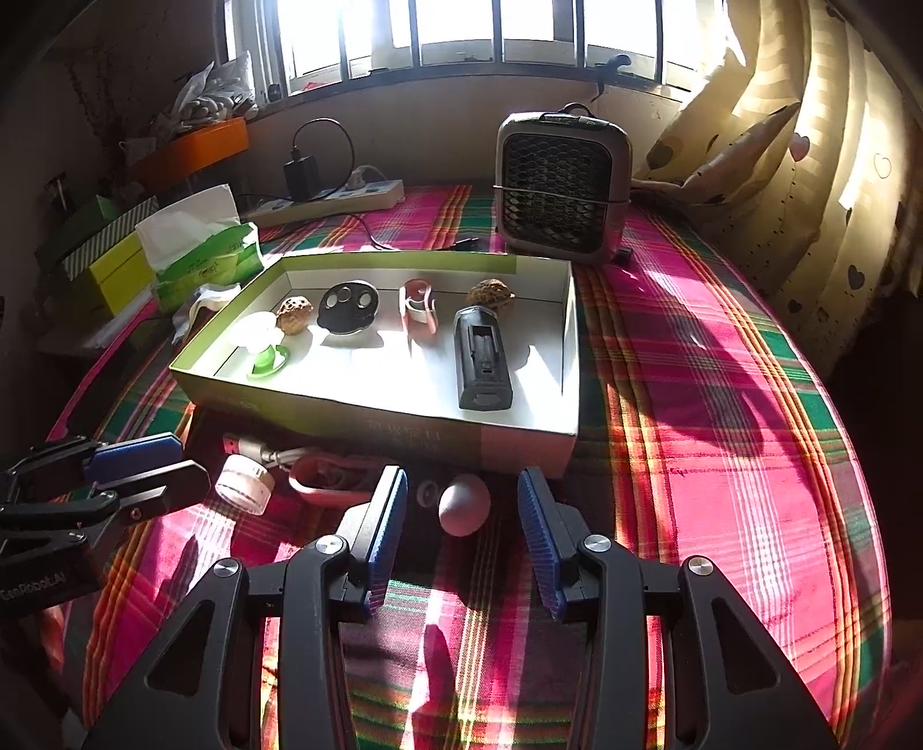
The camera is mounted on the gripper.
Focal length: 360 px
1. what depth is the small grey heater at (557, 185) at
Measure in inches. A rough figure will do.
10 in
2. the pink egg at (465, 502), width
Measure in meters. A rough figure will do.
0.02 m
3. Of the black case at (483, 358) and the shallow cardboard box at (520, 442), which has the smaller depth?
the shallow cardboard box
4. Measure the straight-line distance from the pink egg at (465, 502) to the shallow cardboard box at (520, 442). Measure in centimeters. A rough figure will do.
3 cm
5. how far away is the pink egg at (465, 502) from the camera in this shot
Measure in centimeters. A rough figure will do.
13 cm
